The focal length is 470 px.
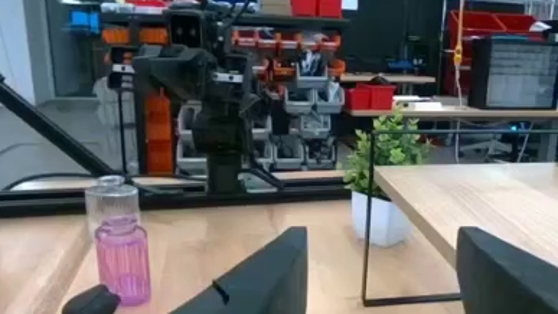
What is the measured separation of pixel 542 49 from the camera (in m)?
2.43

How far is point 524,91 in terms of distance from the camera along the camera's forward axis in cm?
247.6

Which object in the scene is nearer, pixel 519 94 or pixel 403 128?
pixel 403 128

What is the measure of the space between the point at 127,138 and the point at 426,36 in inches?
133.15

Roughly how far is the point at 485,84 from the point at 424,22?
100.37 inches

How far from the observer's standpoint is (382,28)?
15.603ft

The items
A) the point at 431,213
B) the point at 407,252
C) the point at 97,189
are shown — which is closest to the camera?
the point at 431,213

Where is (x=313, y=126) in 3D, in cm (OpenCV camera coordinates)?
(18.5, -15.8, 238.3)

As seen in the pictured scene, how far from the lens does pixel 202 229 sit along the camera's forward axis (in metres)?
0.67

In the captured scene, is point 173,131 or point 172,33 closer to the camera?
point 172,33

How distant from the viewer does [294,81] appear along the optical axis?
235.2 cm

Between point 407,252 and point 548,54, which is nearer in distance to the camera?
point 407,252

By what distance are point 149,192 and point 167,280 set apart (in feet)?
0.81

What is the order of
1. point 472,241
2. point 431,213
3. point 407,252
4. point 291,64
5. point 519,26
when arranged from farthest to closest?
point 519,26
point 291,64
point 407,252
point 431,213
point 472,241

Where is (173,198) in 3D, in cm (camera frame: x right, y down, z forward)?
(-16.1, 6.4, 75.0)

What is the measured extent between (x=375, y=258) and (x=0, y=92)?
55.1 cm

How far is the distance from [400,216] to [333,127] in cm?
189.0

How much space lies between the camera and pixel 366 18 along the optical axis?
15.510ft

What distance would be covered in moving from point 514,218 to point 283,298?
0.27 metres

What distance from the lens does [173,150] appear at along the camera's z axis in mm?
2672

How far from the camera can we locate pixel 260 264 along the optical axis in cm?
8.3

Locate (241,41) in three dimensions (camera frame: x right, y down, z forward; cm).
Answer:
(-17.3, -56.6, 232.1)

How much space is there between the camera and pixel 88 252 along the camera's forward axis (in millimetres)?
603
